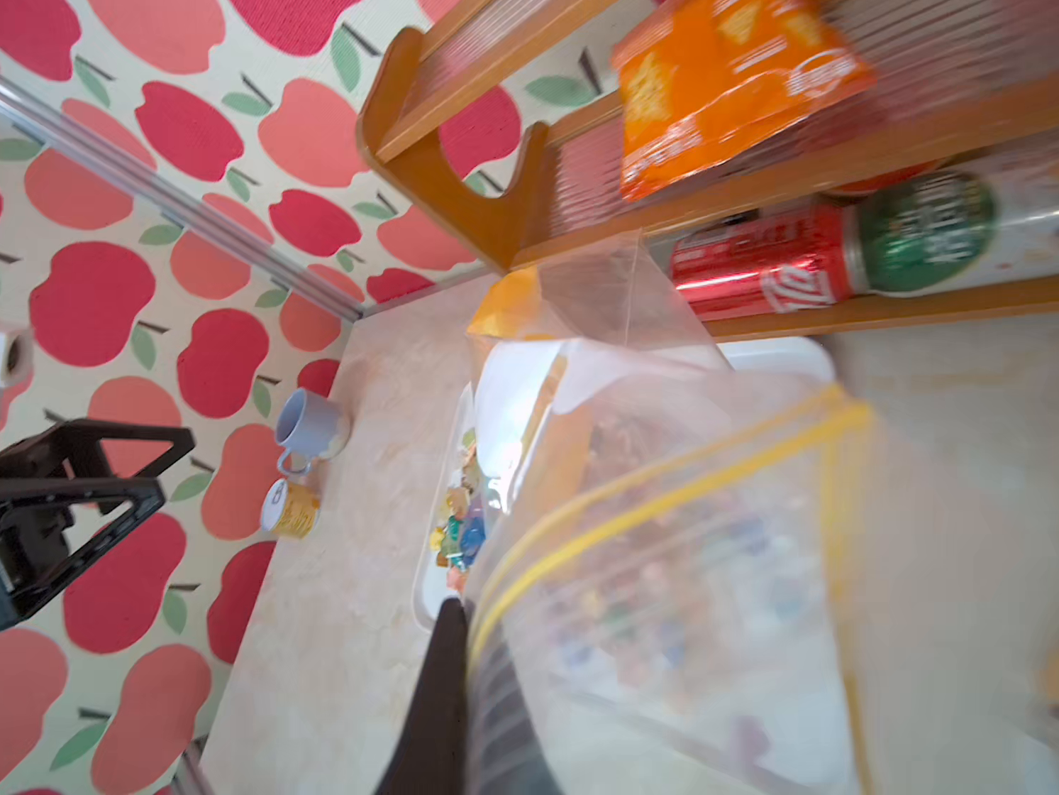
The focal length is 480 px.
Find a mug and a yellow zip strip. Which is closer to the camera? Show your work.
Mug: at (313, 424), depth ≈ 74.5 cm
Yellow zip strip: at (828, 397), depth ≈ 32.6 cm
Depths: 32.6 < 74.5
Closer to the camera: yellow zip strip
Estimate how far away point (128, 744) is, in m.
0.713
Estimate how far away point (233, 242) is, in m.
0.857
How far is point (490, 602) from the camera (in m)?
0.094
